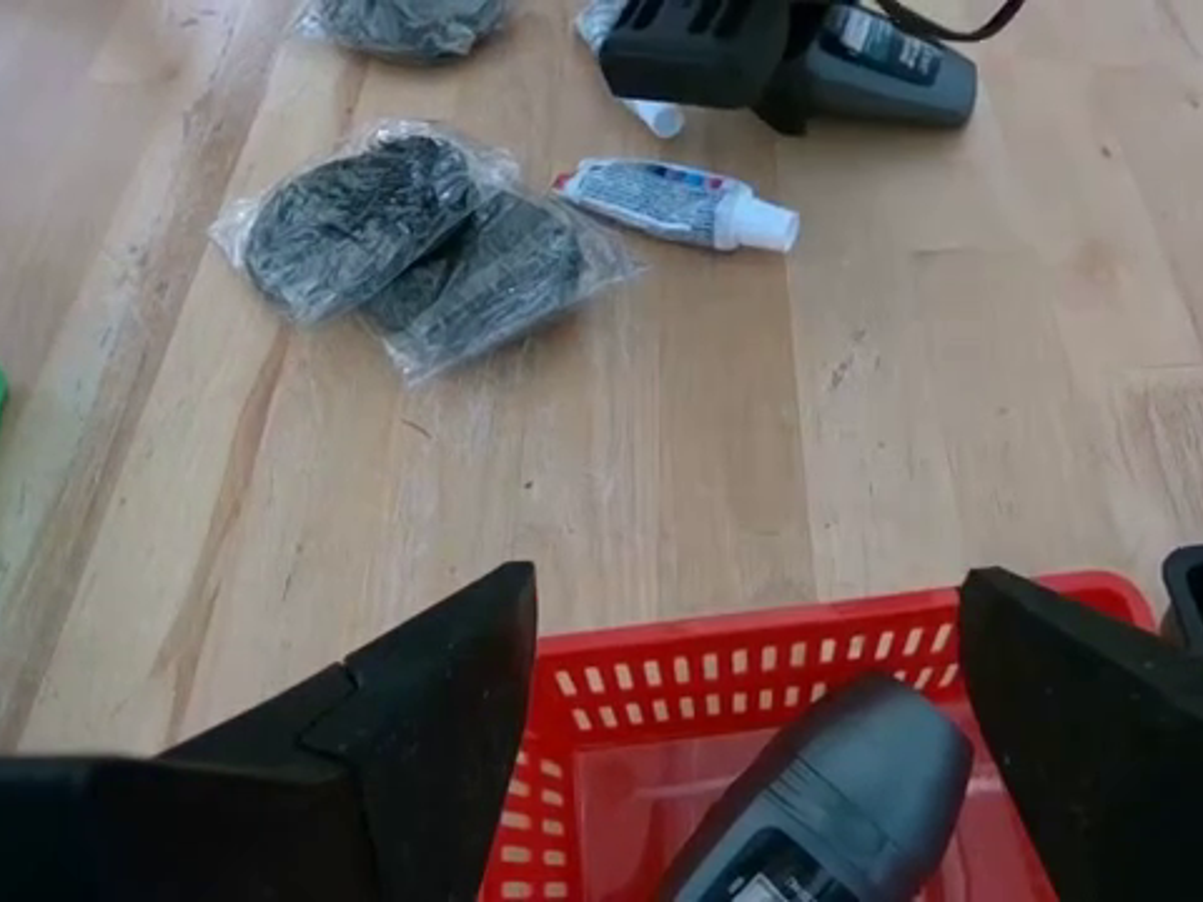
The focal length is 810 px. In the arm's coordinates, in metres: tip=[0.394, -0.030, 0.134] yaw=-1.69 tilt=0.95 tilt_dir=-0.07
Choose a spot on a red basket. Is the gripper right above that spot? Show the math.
Red basket: pixel (662, 700)
Spot straight below the gripper: (736, 759)
Gap right in the image: about -0.017 m
Gap up in the image: about 0.016 m
Image right, in the arm's axes = (cos(yaw), sin(yaw)) = (cos(-1.69), sin(-1.69)) = (-0.119, -0.993)
Image up, in the arm's axes = (-sin(yaw), cos(yaw)) = (0.993, -0.119)
Move = gap right * image right + gap up * image up = -0.017 * (-0.119, -0.993) + 0.016 * (0.993, -0.119) = (0.018, 0.015) m
Target = tip + move = (0.394, -0.030) + (0.018, 0.015) = (0.412, -0.015) m
Distance to move = sqrt(0.018^2 + 0.015^2) = 0.023 m
Lined up (within 0.02 m)? 0.023 >= 0.02, so no
